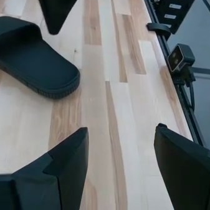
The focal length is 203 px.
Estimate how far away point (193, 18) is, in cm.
251.7
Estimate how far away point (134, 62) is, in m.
0.42
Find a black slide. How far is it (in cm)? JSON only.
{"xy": [18, 54], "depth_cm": 33.7}
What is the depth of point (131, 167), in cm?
28.8
